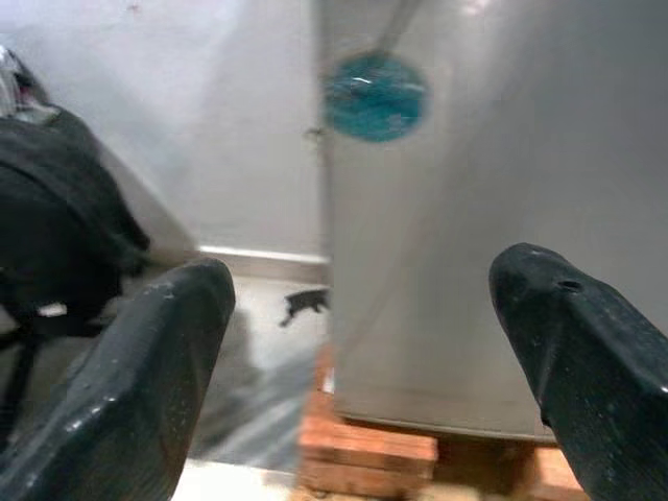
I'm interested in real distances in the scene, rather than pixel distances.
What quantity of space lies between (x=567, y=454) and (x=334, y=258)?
348mm

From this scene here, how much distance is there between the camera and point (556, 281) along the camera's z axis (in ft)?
0.26

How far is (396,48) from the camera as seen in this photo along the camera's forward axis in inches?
11.66

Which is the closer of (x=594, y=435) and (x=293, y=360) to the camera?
(x=594, y=435)

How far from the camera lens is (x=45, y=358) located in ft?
2.90

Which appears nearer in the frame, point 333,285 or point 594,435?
point 594,435

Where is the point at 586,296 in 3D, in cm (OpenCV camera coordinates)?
(4.3, 0.8, 7.2)

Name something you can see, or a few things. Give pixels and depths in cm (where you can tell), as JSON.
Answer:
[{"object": "blue sticker", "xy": [374, 95], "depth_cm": 31.8}, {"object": "black bag", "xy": [51, 230]}]

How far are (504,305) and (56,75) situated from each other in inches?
42.77

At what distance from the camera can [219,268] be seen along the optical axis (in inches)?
3.89

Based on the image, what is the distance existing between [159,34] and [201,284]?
92.8 centimetres

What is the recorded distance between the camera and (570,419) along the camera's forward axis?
0.07 metres

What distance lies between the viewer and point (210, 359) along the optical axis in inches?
3.39

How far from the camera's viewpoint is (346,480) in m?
0.70

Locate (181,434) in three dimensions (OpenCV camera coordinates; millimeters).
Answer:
(-26, 31, 72)

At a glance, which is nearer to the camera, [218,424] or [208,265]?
[208,265]

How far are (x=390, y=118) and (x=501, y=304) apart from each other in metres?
0.26

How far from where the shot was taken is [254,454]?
809 mm
